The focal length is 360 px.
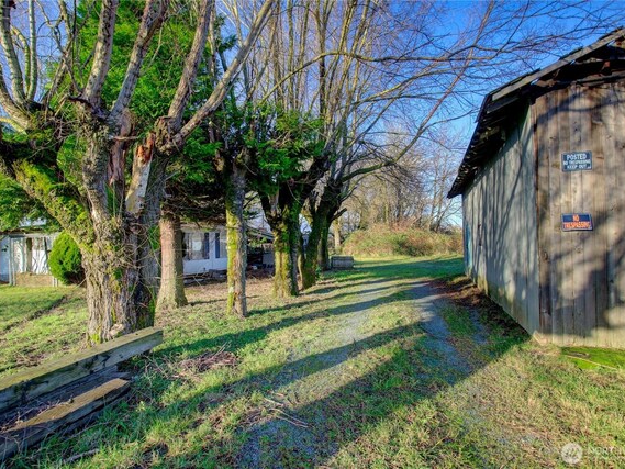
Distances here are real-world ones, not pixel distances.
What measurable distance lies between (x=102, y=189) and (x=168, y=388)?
2490 millimetres

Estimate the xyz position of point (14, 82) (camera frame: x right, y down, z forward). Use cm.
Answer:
(-373, -190, 447)

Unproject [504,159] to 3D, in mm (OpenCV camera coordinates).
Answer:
(3755, -1460, 7031)

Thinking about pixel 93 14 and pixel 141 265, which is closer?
pixel 141 265

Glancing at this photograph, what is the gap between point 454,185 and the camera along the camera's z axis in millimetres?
13574

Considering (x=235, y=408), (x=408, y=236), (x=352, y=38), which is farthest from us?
(x=408, y=236)

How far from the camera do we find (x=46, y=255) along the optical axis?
1733 centimetres

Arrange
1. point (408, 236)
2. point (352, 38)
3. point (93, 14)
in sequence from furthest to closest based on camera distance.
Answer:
point (408, 236)
point (352, 38)
point (93, 14)

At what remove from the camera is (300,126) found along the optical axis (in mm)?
8749

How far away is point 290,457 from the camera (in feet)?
8.90

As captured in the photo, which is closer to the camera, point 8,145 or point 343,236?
point 8,145

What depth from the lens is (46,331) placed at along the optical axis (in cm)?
734

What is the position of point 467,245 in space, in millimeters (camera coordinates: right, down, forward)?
(5929, 422, 13772)

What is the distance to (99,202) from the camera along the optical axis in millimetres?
4389

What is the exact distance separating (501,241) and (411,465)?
6152 mm

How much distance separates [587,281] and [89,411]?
6.22 m

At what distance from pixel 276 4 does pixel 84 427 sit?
7075 mm

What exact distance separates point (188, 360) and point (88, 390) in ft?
4.48

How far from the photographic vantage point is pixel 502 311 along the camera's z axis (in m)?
7.58

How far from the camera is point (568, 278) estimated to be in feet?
16.8

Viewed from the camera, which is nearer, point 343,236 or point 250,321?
point 250,321

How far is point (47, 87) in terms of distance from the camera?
6285 mm

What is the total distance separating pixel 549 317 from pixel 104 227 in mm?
6195
